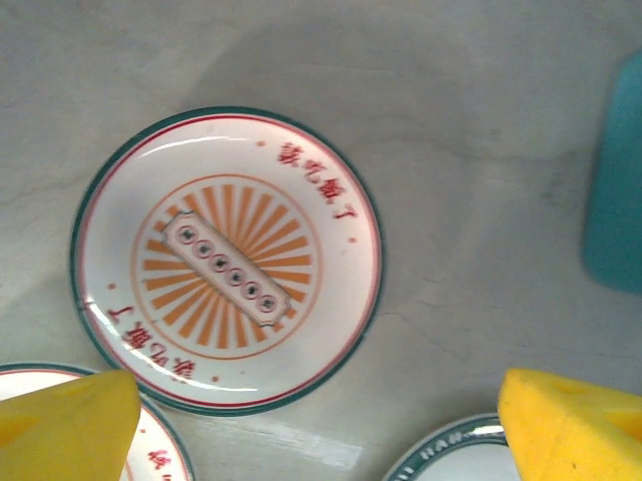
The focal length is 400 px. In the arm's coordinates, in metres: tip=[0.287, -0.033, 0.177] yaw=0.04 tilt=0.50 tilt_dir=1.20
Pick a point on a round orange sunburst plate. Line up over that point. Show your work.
Round orange sunburst plate: pixel (226, 260)
Spot straight below the gripper: (264, 298)
Error right in the image ≈ -0.023 m
Error up in the image ≈ 0.025 m
Image right, in the arm's axes = (cos(yaw), sin(yaw)) = (cos(0.04), sin(0.04)) = (0.999, 0.040)
Image up, in the arm's axes = (-sin(yaw), cos(yaw)) = (-0.040, 0.999)
Move = error right × image right + error up × image up = -0.023 × (0.999, 0.040) + 0.025 × (-0.040, 0.999) = (-0.024, 0.024) m
Goal = tip + move = (0.287, -0.033) + (-0.024, 0.024) = (0.263, -0.009) m
Length of the move = √((-0.024)² + 0.024²) = 0.034 m
Lined up already (within 0.02 m)? 0.034 ≥ 0.02, so no
